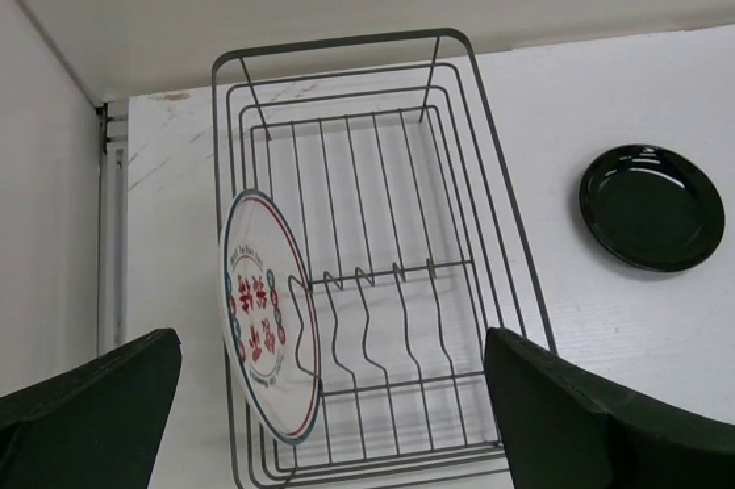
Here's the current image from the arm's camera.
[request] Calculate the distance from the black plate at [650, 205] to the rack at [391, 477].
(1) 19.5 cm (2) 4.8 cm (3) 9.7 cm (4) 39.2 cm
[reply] 4
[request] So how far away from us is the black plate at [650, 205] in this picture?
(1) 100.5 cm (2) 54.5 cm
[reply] 2
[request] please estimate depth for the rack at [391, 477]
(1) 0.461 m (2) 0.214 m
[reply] 1
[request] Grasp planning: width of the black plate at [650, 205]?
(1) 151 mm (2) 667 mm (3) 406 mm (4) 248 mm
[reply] 1
